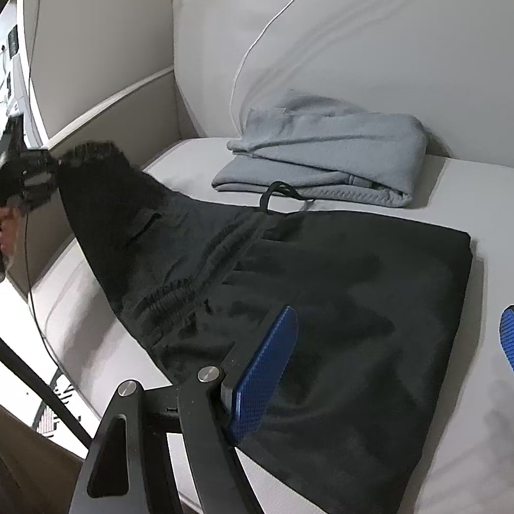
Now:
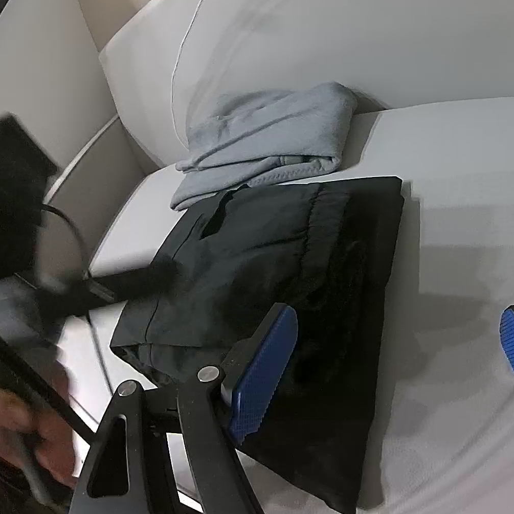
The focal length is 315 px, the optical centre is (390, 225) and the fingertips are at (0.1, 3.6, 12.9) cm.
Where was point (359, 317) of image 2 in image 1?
[422, 361]
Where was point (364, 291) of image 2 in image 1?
[430, 339]
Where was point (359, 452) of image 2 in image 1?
[400, 485]
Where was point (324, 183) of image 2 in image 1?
[397, 220]
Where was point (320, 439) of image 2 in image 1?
[362, 469]
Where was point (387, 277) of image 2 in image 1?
[455, 331]
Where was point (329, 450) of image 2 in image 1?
[365, 479]
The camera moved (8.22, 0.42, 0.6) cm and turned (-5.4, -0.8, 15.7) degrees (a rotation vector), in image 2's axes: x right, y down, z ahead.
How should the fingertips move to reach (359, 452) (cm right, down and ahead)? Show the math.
Match in image 1: (400, 485)
Lens distortion: too large to triangulate
Depth ≈ 18.3 cm
Right of the camera ≈ -2.2 cm
Down from the camera ≈ 16.4 cm
Offset = (right, down, depth) - fingertips = (-2.2, 16.4, 18.3) - (0.1, 3.6, 12.9) = (-2.3, 12.8, 5.4) cm
Would closing now pinch that exact spot? no
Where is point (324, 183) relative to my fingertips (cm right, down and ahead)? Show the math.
Match in image 1: (397, 220)
Lens distortion: small
Corrected for the turn = (397, 220) rotated by (5.4, 0.8, -15.7) degrees = (396, 188)
Disparity in x = 396 - 324 = 72 px
Pixels from centre = 396 - 390 = 6 px
Depth = (focal length · move right - pixels from centre · move ahead) / disparity = (315 · 8.22 - 6 · 0.6) / 72 = (2589.3 - 3.6) / 72 = 2585.7 / 72 = 35.9 cm
Right of the camera ≈ -7.7 cm
Down from the camera ≈ -4.8 cm
Offset = (right, down, depth) - fingertips = (-7.7, -4.8, 35.9) - (0.1, 3.6, 12.9) = (-7.8, -8.4, 23.0) cm
Would closing now pinch that exact spot? no
